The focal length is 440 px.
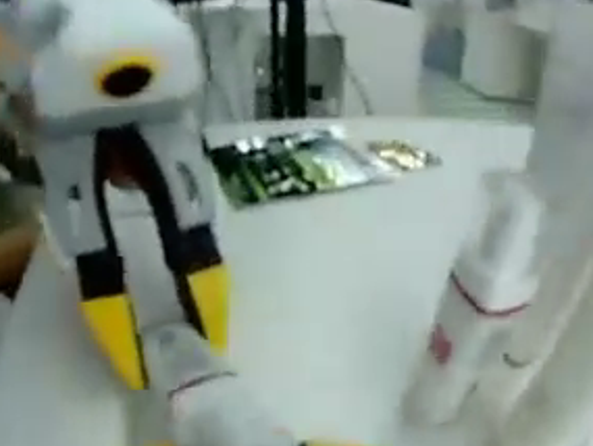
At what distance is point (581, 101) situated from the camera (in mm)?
132

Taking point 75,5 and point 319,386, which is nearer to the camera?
point 75,5

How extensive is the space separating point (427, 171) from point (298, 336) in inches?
9.84

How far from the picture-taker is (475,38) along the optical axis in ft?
10.21

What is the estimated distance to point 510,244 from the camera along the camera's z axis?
0.13 m

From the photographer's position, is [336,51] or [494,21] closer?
[336,51]

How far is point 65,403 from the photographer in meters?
0.18

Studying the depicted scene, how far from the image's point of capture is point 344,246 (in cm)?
30.6

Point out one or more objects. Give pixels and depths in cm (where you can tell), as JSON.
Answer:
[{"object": "bottle", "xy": [227, 444]}, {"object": "display counter", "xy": [348, 309], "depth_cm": 25.5}]

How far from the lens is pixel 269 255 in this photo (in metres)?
0.29

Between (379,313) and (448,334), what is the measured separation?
0.09 m

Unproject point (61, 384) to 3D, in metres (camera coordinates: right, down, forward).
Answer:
(-0.122, 0.084, 0.193)

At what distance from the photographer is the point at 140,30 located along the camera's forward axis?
155mm

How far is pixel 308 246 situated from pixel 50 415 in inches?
7.82

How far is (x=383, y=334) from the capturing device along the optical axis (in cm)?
23.9

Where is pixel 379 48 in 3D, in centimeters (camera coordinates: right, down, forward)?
(41.2, -83.0, 194.4)

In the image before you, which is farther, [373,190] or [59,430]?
[373,190]

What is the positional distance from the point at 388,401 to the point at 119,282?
0.14 m
